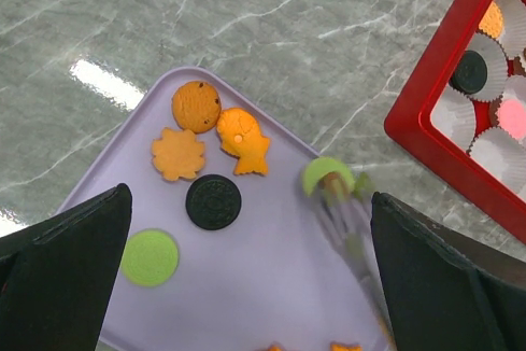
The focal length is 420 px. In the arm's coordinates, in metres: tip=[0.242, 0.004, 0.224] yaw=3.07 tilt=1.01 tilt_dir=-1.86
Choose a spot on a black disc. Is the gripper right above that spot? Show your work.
Black disc: pixel (213, 200)
Where the gripper would land: (177, 192)
Error right in the image ≈ 0.029 m
Error up in the image ≈ -0.006 m
Image right, in the arm's axes = (cos(yaw), sin(yaw)) = (cos(3.07), sin(3.07)) = (-0.997, 0.072)
Image up, in the arm's axes = (-sin(yaw), cos(yaw)) = (-0.072, -0.997)
Move = error right × image right + error up × image up = 0.029 × (-0.997, 0.072) + (-0.006) × (-0.072, -0.997) = (-0.028, 0.008) m
Target = tip + move = (0.242, 0.004) + (-0.028, 0.008) = (0.214, 0.012) m
Distance to move = √((-0.028)² + 0.008²) = 0.029 m
Lined up (within 0.02 m)? 0.029 ≥ 0.02, so no
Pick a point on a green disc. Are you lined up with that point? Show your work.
Green disc: pixel (150, 258)
Where the gripper would land: (177, 192)
Error right in the image ≈ -0.020 m
Error up in the image ≈ -0.053 m
Image right, in the arm's axes = (cos(yaw), sin(yaw)) = (cos(3.07), sin(3.07)) = (-0.997, 0.072)
Image up, in the arm's axes = (-sin(yaw), cos(yaw)) = (-0.072, -0.997)
Move = error right × image right + error up × image up = -0.020 × (-0.997, 0.072) + (-0.053) × (-0.072, -0.997) = (0.024, 0.051) m
Target = tip + move = (0.242, 0.004) + (0.024, 0.051) = (0.266, 0.055) m
Distance to move = √(0.024² + 0.051²) = 0.056 m
Lined up (within 0.02 m)? 0.056 ≥ 0.02, so no
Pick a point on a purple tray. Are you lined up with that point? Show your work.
Purple tray: pixel (279, 297)
Where the gripper would land: (177, 192)
Error right in the image ≈ 0.092 m
Error up in the image ≈ -0.091 m
Image right, in the arm's axes = (cos(yaw), sin(yaw)) = (cos(3.07), sin(3.07)) = (-0.997, 0.072)
Image up, in the arm's axes = (-sin(yaw), cos(yaw)) = (-0.072, -0.997)
Move = error right × image right + error up × image up = 0.092 × (-0.997, 0.072) + (-0.091) × (-0.072, -0.997) = (-0.085, 0.097) m
Target = tip + move = (0.242, 0.004) + (-0.085, 0.097) = (0.157, 0.101) m
Distance to move = √((-0.085)² + 0.097²) = 0.129 m
Lined up (within 0.02 m)? 0.129 ≥ 0.02, so no
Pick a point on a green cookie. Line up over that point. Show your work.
Green cookie: pixel (327, 164)
Where the gripper would land: (177, 192)
Error right in the image ≈ 0.133 m
Error up in the image ≈ 0.028 m
Image right, in the arm's axes = (cos(yaw), sin(yaw)) = (cos(3.07), sin(3.07)) = (-0.997, 0.072)
Image up, in the arm's axes = (-sin(yaw), cos(yaw)) = (-0.072, -0.997)
Move = error right × image right + error up × image up = 0.133 × (-0.997, 0.072) + 0.028 × (-0.072, -0.997) = (-0.135, -0.018) m
Target = tip + move = (0.242, 0.004) + (-0.135, -0.018) = (0.107, -0.014) m
Distance to move = √((-0.135)² + (-0.018)²) = 0.136 m
Already lined up (within 0.02 m)? 0.136 ≥ 0.02, so no
